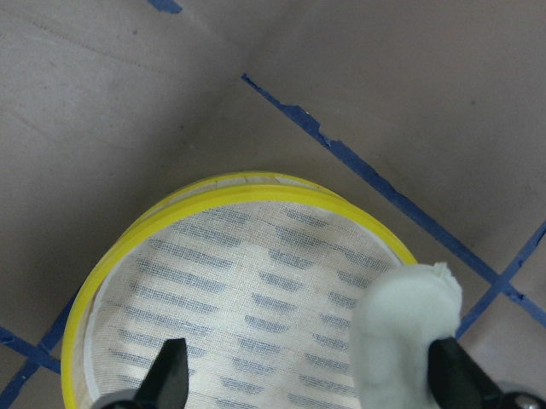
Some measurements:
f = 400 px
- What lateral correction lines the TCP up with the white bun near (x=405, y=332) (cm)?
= right: 4.5
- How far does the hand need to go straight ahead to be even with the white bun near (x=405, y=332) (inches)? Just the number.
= 0.6
